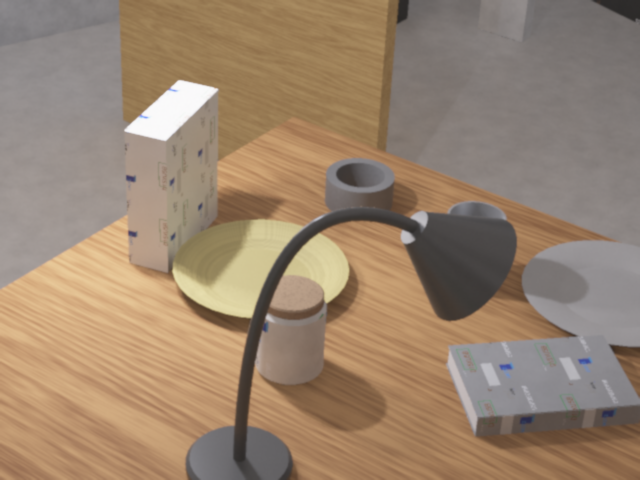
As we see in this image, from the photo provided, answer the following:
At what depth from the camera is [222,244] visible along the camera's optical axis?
6.599 ft

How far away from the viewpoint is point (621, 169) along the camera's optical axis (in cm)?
390.4

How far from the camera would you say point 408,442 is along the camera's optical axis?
1.681 m

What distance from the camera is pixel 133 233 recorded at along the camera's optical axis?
6.390 feet

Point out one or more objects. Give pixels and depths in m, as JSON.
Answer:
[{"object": "jar", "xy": [293, 332], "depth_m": 1.710}]

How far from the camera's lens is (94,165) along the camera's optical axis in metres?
3.785

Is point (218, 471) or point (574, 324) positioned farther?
point (574, 324)

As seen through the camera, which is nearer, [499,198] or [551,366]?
[551,366]

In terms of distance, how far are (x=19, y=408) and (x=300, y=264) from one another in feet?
1.572

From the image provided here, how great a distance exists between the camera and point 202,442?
1.636 m

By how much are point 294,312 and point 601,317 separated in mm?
473

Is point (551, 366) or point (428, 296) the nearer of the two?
point (428, 296)

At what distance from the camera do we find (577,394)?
67.95 inches

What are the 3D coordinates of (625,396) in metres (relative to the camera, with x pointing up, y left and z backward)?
(-0.196, -0.382, -1.727)

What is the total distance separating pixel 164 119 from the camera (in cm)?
189.3

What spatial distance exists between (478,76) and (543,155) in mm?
516

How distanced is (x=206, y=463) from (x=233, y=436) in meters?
0.057

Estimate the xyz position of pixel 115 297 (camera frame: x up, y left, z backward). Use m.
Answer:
(-0.079, 0.282, -1.906)
